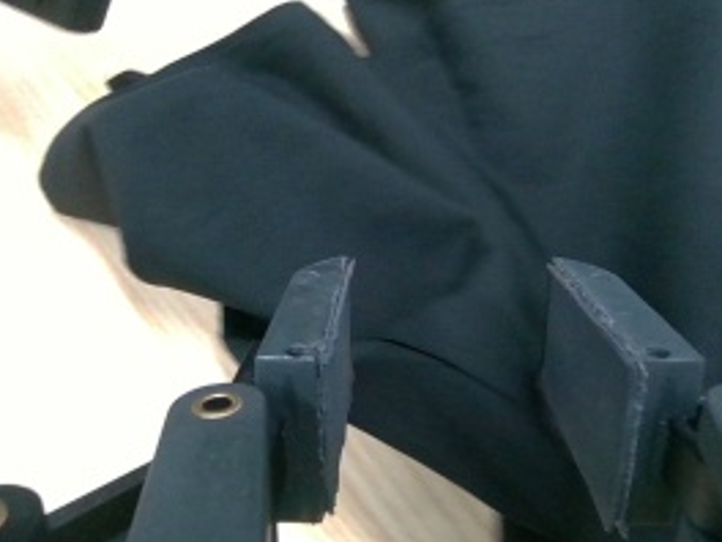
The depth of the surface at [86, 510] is 0.06 m.
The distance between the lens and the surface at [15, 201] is 0.23 m.
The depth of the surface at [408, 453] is 0.15 m.
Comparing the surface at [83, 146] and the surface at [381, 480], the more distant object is the surface at [83, 146].
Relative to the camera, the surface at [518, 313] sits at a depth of 0.16 m.
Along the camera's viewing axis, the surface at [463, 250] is 0.17 m out.
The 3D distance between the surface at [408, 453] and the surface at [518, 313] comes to 0.05 m.
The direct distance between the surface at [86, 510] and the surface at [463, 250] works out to 0.13 m.
